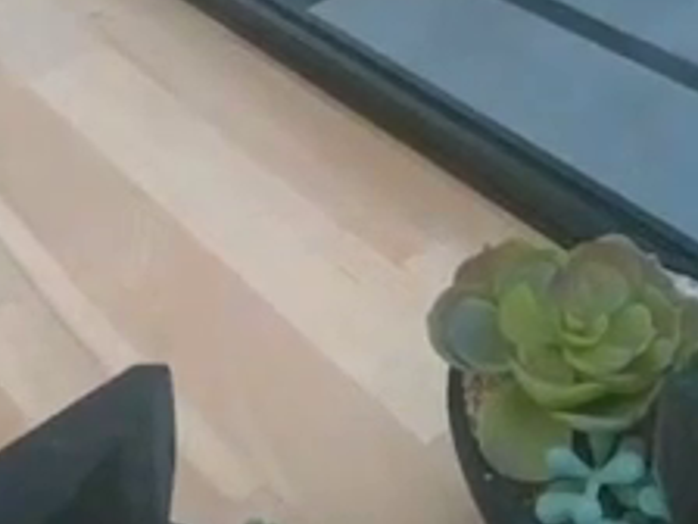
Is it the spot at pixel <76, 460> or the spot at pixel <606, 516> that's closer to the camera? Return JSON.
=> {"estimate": "spot at pixel <76, 460>"}
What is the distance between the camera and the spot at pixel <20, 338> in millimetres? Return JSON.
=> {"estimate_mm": 363}
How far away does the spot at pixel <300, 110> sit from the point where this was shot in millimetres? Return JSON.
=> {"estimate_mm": 455}
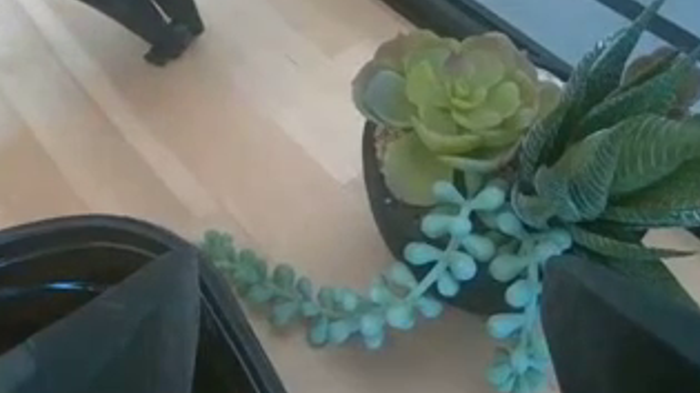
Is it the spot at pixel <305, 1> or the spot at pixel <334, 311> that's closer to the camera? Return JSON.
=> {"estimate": "spot at pixel <334, 311>"}
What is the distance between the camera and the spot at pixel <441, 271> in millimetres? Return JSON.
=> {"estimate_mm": 228}
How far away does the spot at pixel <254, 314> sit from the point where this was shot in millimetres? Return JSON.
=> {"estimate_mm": 270}
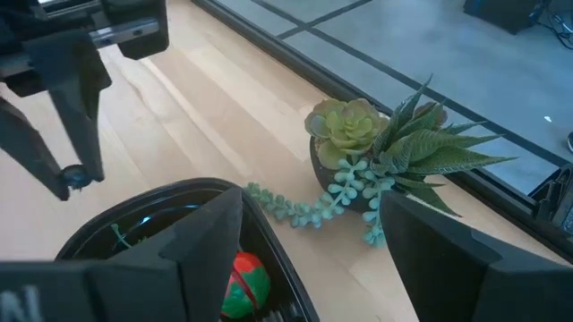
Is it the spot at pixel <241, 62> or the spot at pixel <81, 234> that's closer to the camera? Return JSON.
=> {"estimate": "spot at pixel <81, 234>"}
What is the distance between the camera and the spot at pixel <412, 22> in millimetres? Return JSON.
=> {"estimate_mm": 2175}
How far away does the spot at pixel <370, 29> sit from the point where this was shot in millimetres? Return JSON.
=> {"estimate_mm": 2115}
